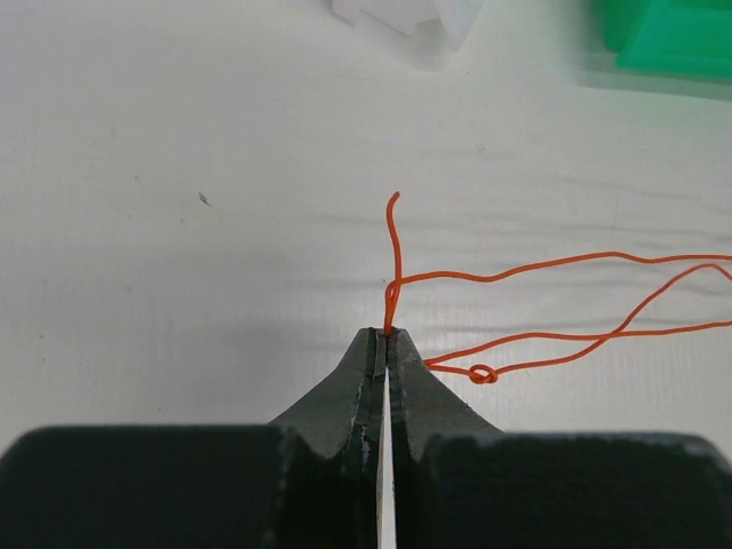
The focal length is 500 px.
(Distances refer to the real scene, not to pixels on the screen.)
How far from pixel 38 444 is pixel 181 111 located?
233 mm

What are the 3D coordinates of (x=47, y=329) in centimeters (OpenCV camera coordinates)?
(-14.1, 2.5, 22.4)

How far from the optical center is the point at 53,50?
0.236 metres

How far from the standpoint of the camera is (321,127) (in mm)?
246

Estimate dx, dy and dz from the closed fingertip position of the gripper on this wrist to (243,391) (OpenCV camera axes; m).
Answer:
(-0.061, 0.034, 0.080)

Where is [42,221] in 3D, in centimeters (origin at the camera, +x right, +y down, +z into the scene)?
(-14.5, -2.4, 22.8)

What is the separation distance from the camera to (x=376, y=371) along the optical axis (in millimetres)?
106

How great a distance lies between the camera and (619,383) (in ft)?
0.801

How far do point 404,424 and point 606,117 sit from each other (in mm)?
248

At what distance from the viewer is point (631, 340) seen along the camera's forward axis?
0.812ft

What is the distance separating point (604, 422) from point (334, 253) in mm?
158

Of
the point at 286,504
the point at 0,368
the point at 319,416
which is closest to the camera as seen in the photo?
the point at 286,504

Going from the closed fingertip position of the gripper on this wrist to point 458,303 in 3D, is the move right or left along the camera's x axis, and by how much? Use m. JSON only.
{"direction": "right", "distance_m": 0.040}

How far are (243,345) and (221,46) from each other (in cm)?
14.5

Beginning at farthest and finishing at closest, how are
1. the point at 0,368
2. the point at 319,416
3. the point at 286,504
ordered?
the point at 0,368 → the point at 319,416 → the point at 286,504

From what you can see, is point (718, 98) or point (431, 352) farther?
point (718, 98)

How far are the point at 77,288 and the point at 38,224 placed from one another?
0.111 ft

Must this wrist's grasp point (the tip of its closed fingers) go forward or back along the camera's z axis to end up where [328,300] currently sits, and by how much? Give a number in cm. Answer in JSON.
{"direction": "forward", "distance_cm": 8.8}

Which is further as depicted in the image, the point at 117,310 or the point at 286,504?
the point at 117,310

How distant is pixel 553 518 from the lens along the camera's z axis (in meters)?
0.030

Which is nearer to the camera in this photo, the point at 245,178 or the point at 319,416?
the point at 319,416

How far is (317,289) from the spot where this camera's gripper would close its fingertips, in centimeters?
9.3

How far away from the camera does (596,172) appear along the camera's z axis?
25.7 cm

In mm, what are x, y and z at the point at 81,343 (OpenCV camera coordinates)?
(-126, 31, 225)

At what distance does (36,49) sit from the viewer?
23.5 centimetres

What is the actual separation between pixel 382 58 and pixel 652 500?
0.839ft

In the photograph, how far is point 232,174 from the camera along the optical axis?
23.9 centimetres
